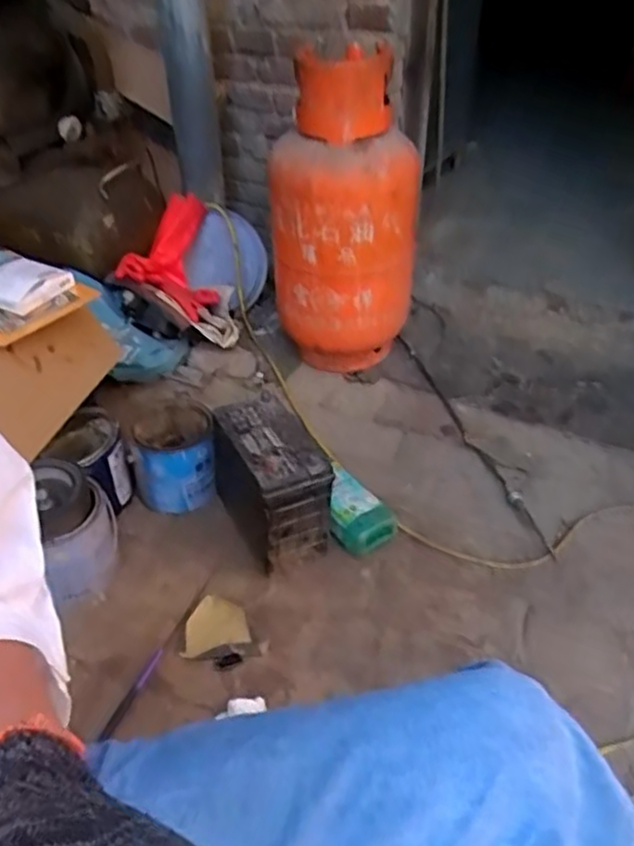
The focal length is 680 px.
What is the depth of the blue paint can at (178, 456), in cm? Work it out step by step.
Opposite edges: (174, 398), (174, 514)
Real size ≈ 21.9 cm
Size in the image = 514 - 398 = 116 px
Distance from the camera = focal length * real size / size in the image = 680 * 21.9 / 116 = 128.4 cm
